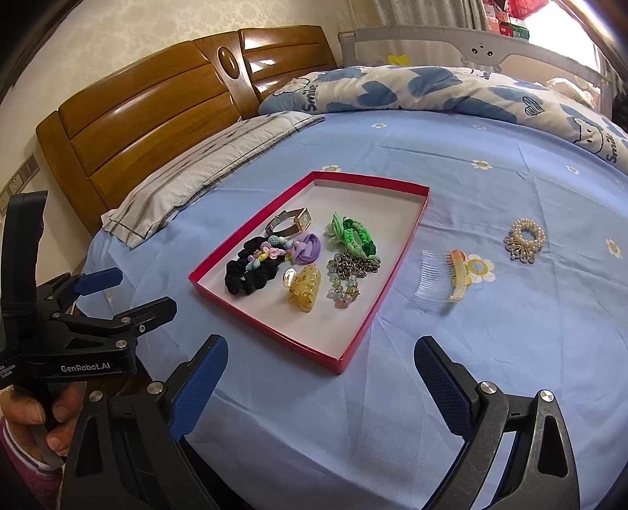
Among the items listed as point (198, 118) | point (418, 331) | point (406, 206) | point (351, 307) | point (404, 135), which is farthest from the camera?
point (198, 118)

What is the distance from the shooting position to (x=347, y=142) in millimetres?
551

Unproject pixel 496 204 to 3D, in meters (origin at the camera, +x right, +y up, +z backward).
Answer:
(0.279, 0.102, -0.295)

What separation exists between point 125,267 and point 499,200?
69.0cm

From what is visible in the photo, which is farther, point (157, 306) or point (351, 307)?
point (351, 307)

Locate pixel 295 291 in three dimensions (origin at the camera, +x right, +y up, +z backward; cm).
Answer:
(-2.3, -2.0, -22.8)

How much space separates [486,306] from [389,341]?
0.107m

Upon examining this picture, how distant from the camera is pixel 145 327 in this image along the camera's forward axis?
12.3 cm

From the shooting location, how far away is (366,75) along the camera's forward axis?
2.419ft

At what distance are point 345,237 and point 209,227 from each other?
0.267m

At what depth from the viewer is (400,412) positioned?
150 mm

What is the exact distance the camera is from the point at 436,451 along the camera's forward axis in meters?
0.120

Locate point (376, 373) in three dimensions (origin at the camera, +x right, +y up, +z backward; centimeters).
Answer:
(4.6, -8.3, -17.8)

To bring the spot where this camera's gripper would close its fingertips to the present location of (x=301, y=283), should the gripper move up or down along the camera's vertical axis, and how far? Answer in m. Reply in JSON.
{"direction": "up", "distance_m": 0.024}

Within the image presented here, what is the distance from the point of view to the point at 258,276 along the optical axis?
264 millimetres

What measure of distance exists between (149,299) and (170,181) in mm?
358

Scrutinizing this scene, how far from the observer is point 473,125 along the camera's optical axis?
54.5cm

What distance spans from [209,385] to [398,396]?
138 mm

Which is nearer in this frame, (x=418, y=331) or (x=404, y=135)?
(x=418, y=331)

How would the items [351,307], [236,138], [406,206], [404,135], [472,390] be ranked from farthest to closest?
[236,138], [404,135], [406,206], [351,307], [472,390]

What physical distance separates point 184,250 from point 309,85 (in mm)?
887

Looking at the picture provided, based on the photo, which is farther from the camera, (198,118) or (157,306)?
(198,118)

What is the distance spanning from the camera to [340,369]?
0.176 meters

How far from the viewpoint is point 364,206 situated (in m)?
0.349

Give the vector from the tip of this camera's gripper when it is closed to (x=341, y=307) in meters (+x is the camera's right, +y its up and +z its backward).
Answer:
(0.020, 0.000, -0.103)

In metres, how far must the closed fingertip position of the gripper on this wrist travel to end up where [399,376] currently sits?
0.090

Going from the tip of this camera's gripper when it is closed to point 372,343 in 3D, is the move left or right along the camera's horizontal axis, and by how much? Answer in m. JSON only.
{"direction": "right", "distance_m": 0.045}
